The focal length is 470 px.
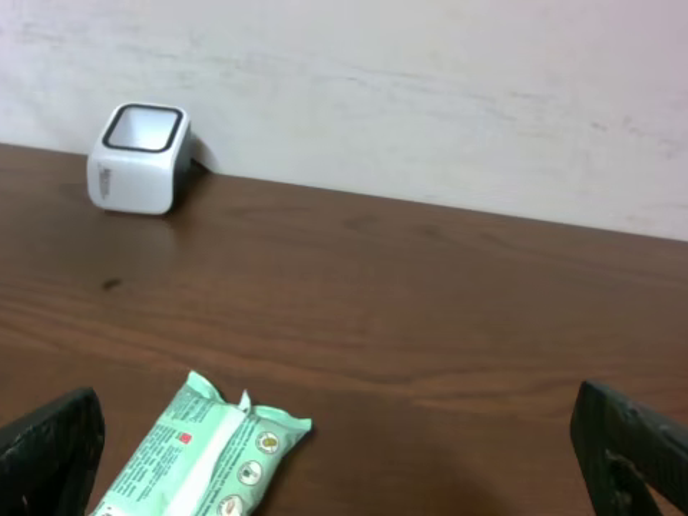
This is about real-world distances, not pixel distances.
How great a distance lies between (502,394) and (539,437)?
3.8 centimetres

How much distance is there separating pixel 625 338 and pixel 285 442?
328mm

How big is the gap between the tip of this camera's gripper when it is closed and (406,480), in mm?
199

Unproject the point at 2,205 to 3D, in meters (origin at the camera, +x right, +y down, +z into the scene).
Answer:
(-0.354, -0.054, 0.466)

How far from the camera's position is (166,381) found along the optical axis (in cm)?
30.3

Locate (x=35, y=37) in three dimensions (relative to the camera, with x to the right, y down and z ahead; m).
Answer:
(-0.368, -0.262, 0.537)

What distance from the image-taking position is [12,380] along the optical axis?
0.936ft

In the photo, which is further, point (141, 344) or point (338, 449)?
point (141, 344)

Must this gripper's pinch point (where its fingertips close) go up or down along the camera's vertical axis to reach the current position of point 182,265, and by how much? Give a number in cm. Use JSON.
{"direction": "up", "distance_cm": 2.7}

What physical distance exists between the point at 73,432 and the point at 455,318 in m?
0.356

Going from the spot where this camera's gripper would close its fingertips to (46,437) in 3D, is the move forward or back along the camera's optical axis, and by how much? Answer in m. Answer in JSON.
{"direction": "back", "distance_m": 0.019}

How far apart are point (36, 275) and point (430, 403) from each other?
0.331m

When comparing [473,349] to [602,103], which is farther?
[602,103]

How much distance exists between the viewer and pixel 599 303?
46.3 cm

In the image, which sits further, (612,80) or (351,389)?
(612,80)

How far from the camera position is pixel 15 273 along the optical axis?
14.82 inches

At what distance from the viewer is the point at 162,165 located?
0.464 meters

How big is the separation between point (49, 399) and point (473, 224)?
47.5cm

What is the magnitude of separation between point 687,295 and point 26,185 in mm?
731

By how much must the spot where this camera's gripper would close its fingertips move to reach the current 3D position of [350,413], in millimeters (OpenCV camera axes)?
(7, 66, 207)

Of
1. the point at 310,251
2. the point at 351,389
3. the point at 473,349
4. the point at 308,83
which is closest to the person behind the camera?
the point at 351,389

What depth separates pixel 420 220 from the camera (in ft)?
1.869

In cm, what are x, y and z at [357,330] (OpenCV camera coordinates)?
(1.1, 5.8, 37.5)

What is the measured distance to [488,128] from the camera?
1.846 ft

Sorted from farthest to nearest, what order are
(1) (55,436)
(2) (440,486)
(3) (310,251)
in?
(3) (310,251)
(2) (440,486)
(1) (55,436)

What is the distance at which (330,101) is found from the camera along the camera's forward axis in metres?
0.556

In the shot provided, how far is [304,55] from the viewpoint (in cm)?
53.1
